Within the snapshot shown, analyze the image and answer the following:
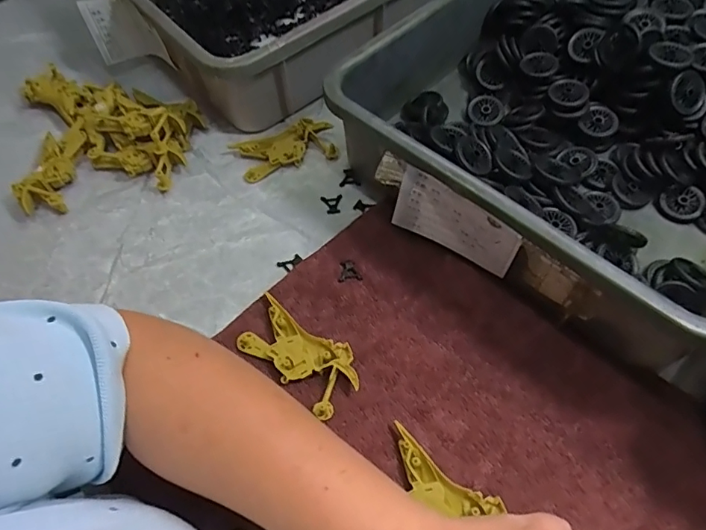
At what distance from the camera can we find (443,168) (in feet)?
1.175

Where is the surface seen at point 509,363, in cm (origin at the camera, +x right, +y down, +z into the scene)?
(12.0, 7.6, 37.7)

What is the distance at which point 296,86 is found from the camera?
1.676ft

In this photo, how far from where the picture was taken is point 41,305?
0.262 metres

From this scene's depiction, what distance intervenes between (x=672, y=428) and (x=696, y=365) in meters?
0.065

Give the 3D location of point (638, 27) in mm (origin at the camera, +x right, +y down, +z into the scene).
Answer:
(264, -220, 454)

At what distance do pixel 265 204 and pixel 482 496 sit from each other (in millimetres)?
318

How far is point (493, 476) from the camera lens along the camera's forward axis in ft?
1.100

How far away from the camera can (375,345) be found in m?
0.390

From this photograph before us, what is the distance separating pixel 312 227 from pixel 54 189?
0.270m

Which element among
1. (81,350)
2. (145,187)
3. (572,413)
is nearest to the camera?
(81,350)

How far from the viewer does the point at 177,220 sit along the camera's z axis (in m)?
0.477

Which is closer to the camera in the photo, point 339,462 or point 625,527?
point 339,462

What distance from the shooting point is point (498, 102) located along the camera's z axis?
20.26 inches

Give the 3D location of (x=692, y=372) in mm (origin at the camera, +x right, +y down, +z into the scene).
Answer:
(259, 82, 374)

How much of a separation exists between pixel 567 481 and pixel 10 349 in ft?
1.114

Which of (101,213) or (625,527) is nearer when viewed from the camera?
(625,527)

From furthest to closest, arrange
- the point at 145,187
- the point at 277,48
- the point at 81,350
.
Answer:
the point at 145,187, the point at 277,48, the point at 81,350

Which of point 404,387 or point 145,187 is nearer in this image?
point 404,387

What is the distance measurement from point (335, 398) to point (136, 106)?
382 millimetres

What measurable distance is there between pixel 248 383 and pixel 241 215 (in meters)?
0.237

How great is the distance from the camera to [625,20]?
475 millimetres

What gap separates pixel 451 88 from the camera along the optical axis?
55.4 cm
